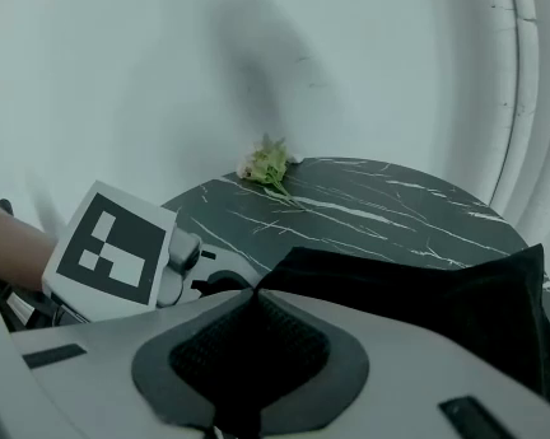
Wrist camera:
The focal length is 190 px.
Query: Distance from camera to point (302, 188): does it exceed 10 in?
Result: yep
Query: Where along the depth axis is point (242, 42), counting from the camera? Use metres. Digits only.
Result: 0.373
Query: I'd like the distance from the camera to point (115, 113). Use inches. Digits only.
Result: 15.8
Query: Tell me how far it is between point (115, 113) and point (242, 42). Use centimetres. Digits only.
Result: 42.0
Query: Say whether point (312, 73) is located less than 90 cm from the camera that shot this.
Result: yep
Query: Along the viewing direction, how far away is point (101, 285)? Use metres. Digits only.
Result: 0.072
